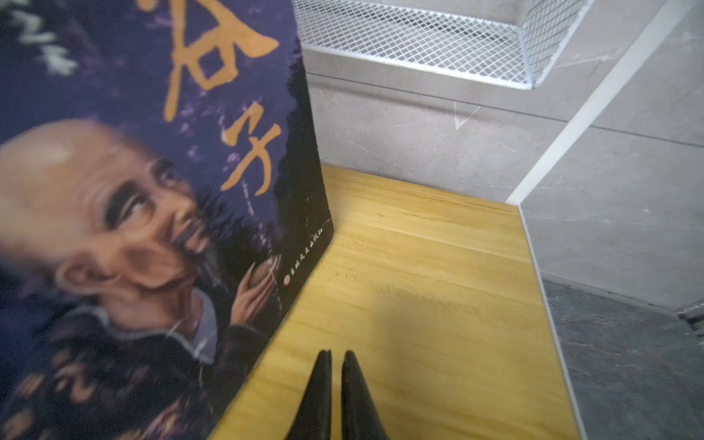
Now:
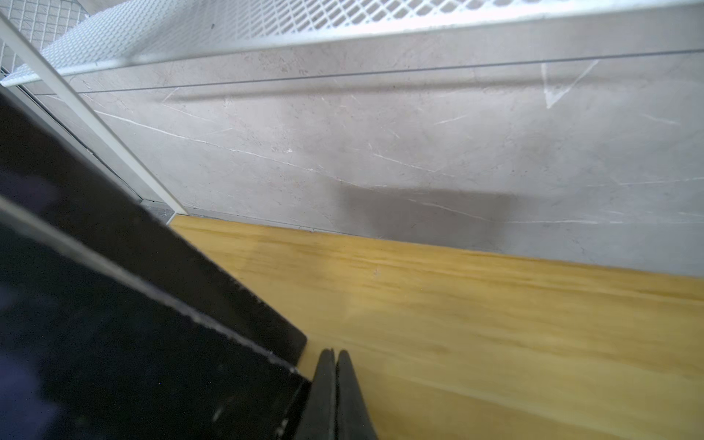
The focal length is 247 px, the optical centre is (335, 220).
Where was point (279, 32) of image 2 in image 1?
[325, 45]
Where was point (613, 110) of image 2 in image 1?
[487, 138]
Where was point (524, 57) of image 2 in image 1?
[445, 95]
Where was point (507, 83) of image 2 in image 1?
[436, 109]
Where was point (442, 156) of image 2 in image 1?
[394, 149]
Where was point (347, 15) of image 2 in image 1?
[359, 48]
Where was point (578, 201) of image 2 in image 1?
[471, 195]
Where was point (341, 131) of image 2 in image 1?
[329, 118]
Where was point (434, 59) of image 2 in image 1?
[397, 83]
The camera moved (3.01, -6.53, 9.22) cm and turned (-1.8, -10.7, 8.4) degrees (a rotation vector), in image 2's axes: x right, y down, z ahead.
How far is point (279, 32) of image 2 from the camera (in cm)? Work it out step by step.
In image 1: (325, 45)
Lens distortion: small, but non-square pixels can throw off triangulation
Depth ≈ 9.5 cm
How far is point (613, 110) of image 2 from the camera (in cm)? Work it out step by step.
In image 1: (487, 138)
Lens distortion: small, but non-square pixels can throw off triangulation
Depth ≈ 17.9 cm
